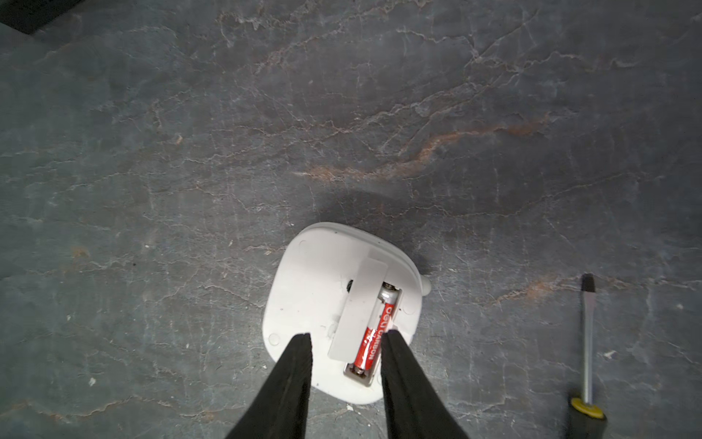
In this wrist-cam shot, is the metal shaft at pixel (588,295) right of the fingers? Yes or no?
=> Yes.
fingertips to the metal shaft, forward component along the tool axis only?
=> About 56mm.
Figure out the three-component gripper-frame offset to the screwdriver.
=> 143mm right, 80mm down, 19mm forward.
Please estimate the fingertips' distance from the red battery.
=> About 50mm.
